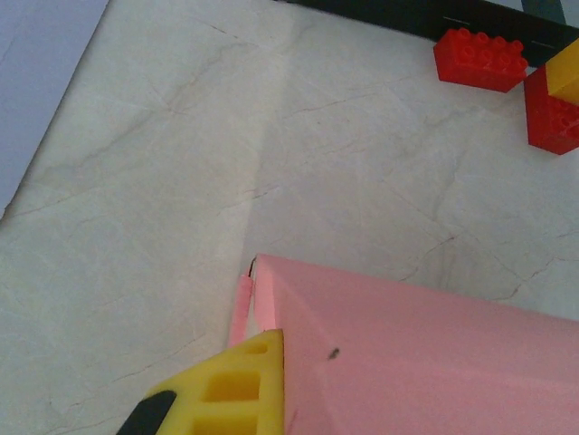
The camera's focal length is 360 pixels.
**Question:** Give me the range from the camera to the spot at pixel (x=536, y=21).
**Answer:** About 0.256 meters.

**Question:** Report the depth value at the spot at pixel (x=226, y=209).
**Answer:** About 0.193 meters.

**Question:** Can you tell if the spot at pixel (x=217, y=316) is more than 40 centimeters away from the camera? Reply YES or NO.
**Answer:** NO.

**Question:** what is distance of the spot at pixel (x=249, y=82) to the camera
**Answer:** About 0.221 meters.

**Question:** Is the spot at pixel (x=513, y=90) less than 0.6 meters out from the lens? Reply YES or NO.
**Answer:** YES.

